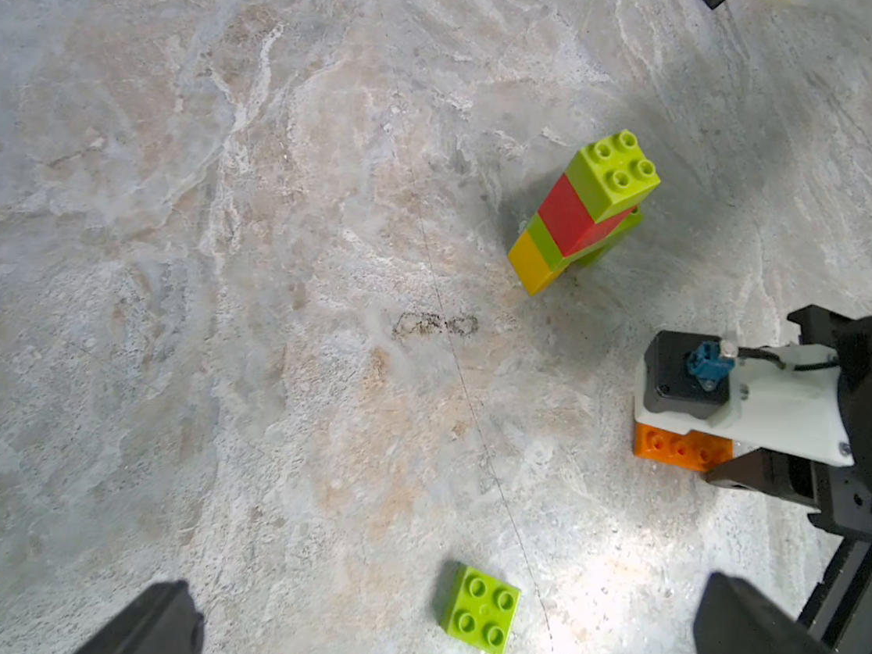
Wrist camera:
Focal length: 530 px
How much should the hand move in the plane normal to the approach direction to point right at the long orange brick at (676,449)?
Right: 14.6 centimetres / down: 13.7 centimetres.
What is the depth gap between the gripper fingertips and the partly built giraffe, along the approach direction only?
20.6 centimetres.
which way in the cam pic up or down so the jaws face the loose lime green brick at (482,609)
Down.
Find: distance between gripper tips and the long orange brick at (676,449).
27.9 centimetres.
